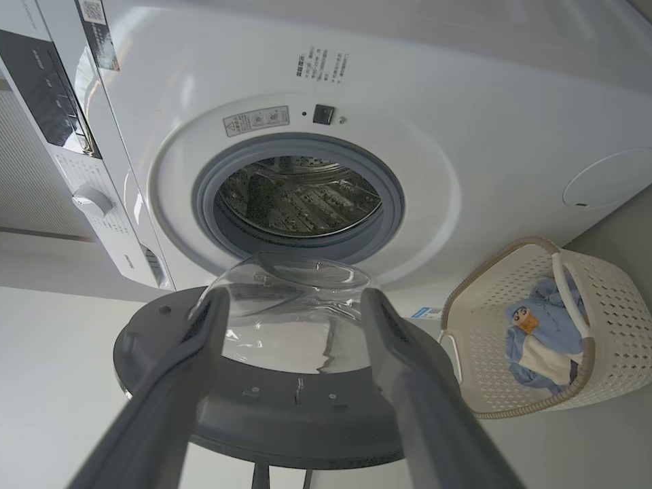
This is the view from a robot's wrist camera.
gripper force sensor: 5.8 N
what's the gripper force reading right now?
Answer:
the gripper force sensor reads 5.8 N.
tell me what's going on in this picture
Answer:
a two-fingered gripper is in front of a white washing machine with its round door open, and a basket with some clothing sits nearby.
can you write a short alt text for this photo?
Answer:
a gripper in front of an open front-load washing machine with a laundry basket beside it.
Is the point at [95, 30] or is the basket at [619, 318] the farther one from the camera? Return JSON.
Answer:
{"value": "basket at [619, 318]"}
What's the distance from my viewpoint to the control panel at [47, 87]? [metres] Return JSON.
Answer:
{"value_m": 0.326}
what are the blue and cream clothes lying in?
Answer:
a cream plastic basket
